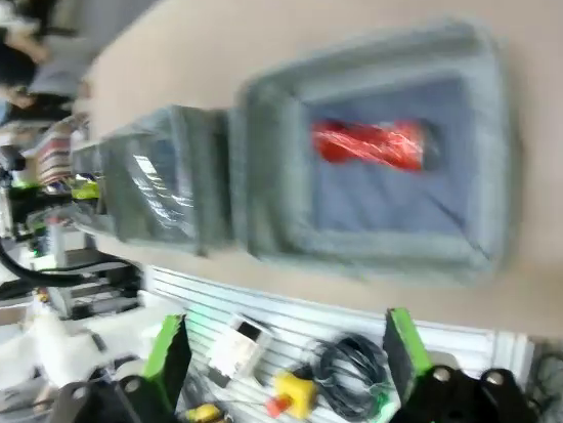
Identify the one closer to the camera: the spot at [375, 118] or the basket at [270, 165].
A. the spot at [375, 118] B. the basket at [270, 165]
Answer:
A.
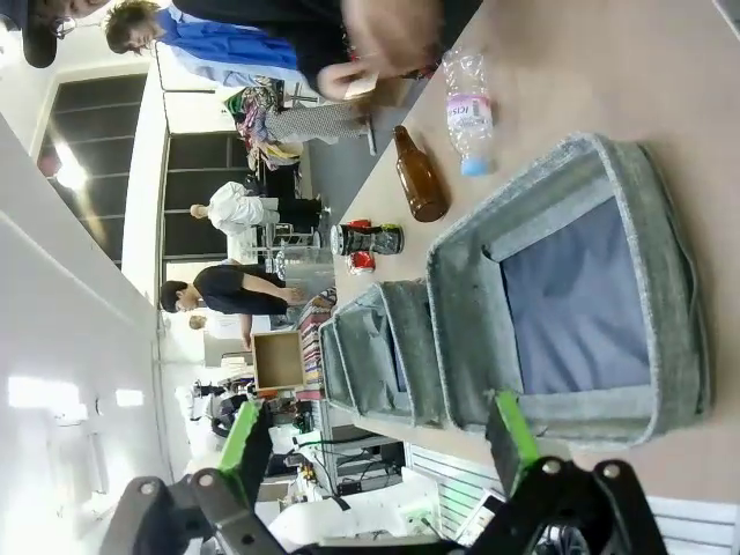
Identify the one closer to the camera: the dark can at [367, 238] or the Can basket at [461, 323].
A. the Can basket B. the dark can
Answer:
A.
